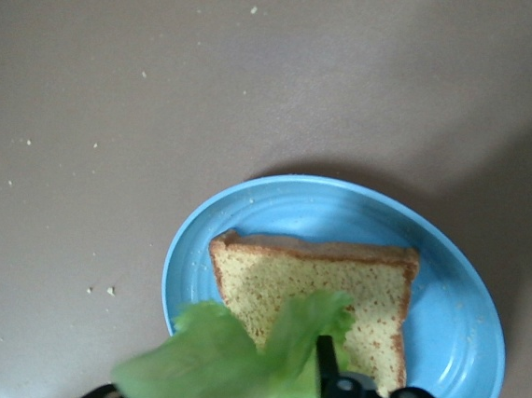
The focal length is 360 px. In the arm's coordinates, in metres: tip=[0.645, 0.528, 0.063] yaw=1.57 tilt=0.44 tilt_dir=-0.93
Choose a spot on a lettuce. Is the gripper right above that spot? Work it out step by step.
Lettuce: at (208, 372)
Where the gripper would land: (273, 356)
Gap right in the picture ≈ -0.001 m
Gap up in the picture ≈ 0.030 m (measured in the arm's xy plane; from this camera angle, the point appears below the landing spot)
Picture right, in the arm's axes = (cos(yaw), sin(yaw)) = (cos(1.57), sin(1.57)) = (0.001, 1.000)
Picture up, in the arm's axes = (-sin(yaw), cos(yaw)) = (-1.000, 0.001)
Move = gap right * picture right + gap up * picture up = -0.001 * (0.001, 1.000) + 0.030 * (-1.000, 0.001) = (-0.030, -0.001) m
Goal = tip + move = (0.645, 0.528) + (-0.030, -0.001) = (0.615, 0.527) m
Length of the move = sqrt((-0.030)^2 + (-0.001)^2) = 0.030 m
Lined up (within 0.02 m)? 0.030 >= 0.02, so no
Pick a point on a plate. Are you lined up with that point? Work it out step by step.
Plate: at (451, 330)
Where the gripper would land: (273, 356)
Gap right in the picture ≈ 0.078 m
Gap up in the picture ≈ -0.006 m (measured in the arm's xy plane; from this camera angle, the point appears above the landing spot)
Picture right, in the arm's axes = (cos(yaw), sin(yaw)) = (cos(1.57), sin(1.57)) = (0.001, 1.000)
Picture up, in the arm's axes = (-sin(yaw), cos(yaw)) = (-1.000, 0.001)
Move = gap right * picture right + gap up * picture up = 0.078 * (0.001, 1.000) + (-0.006) * (-1.000, 0.001) = (0.006, 0.078) m
Goal = tip + move = (0.645, 0.528) + (0.006, 0.078) = (0.651, 0.606) m
Length of the move = sqrt(0.006^2 + 0.078^2) = 0.078 m
Lined up (within 0.02 m)? 0.078 >= 0.02, so no
